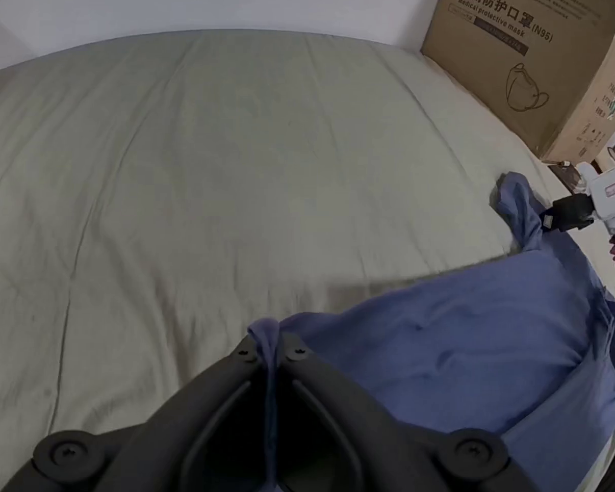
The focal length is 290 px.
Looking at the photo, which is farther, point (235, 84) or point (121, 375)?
point (235, 84)

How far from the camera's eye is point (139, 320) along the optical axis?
7.82 inches

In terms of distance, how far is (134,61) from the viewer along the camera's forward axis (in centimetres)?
43.2

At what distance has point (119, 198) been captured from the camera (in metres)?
0.25

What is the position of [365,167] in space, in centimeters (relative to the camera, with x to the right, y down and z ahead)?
(7.6, -9.9, 35.9)

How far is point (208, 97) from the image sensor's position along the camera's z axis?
38.5cm

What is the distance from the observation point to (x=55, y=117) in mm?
301

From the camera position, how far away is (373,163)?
0.37 meters

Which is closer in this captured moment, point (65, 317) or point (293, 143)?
point (65, 317)

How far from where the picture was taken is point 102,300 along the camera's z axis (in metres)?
0.20

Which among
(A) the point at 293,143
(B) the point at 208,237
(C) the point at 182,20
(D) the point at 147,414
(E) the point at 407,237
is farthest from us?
(C) the point at 182,20

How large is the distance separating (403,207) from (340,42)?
630mm

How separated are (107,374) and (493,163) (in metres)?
0.63

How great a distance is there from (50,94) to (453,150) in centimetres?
74.2

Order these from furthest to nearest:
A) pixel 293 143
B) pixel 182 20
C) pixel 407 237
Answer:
pixel 182 20 > pixel 293 143 > pixel 407 237

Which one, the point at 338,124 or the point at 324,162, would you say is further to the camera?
the point at 338,124

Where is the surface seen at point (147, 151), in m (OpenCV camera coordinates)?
(-0.190, -0.111, 0.296)

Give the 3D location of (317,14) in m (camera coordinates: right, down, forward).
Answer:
(0.052, -0.666, 0.661)

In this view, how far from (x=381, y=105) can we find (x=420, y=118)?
7.9 cm

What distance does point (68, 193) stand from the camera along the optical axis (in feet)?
0.79

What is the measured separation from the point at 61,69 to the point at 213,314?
25.98 inches

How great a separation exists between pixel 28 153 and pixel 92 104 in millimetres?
135

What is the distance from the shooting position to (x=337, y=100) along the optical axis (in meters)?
0.45
